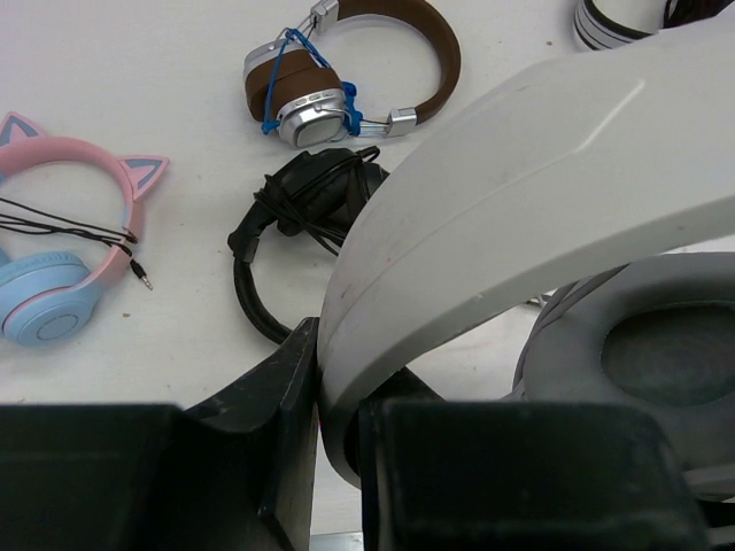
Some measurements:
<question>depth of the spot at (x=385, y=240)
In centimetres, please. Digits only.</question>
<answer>8.8</answer>
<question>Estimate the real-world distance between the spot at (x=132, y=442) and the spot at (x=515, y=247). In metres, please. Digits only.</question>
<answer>0.053</answer>
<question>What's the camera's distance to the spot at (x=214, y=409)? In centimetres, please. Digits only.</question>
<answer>7.6</answer>
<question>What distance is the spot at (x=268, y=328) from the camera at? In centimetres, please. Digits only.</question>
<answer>39.5</answer>
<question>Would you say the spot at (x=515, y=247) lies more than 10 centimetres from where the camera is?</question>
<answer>no</answer>
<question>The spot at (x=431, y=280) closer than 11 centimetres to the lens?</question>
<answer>yes</answer>
